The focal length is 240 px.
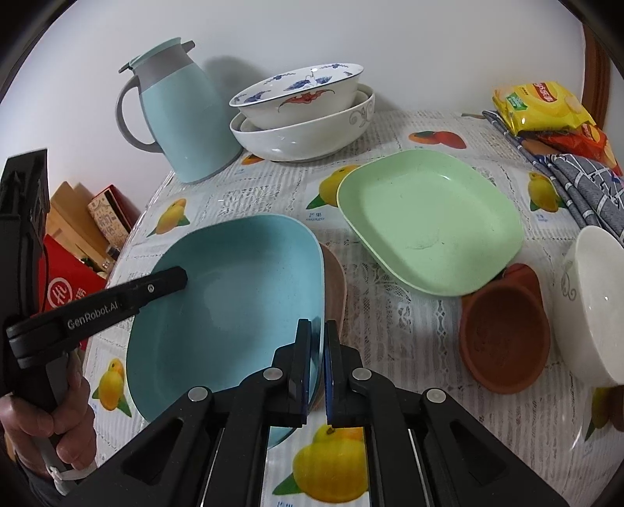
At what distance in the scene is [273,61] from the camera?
28.6cm

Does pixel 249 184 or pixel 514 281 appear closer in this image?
pixel 514 281

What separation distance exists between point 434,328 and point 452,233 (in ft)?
0.286

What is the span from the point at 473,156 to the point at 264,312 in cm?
30.0

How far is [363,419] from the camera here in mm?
63

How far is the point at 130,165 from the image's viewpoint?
43.4cm

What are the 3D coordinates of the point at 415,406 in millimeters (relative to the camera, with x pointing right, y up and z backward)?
(32, -46, -64)

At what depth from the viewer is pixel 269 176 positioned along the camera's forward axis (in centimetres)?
28.0

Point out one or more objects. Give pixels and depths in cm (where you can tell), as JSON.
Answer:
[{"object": "white bowl", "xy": [593, 304]}, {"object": "tall blue jug", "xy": [179, 113], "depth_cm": 24.2}, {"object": "pinkish-brown plate", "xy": [336, 285]}, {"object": "brown bowl", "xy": [503, 335], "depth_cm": 11.9}, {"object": "blue square plate", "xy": [234, 296], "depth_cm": 16.4}, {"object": "green plate", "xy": [425, 222], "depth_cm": 19.2}]

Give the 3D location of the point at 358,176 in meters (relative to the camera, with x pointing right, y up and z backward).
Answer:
(0.036, 0.078, -0.197)

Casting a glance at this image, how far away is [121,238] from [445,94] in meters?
0.900

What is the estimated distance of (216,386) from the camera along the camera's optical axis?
140 millimetres

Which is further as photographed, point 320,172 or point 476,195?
point 320,172

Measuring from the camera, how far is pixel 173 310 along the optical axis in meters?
0.161

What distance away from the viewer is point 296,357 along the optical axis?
0.279 ft

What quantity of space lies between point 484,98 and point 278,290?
0.490 meters

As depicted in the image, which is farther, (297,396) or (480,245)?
(480,245)

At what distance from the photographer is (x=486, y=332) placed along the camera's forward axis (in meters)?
0.124
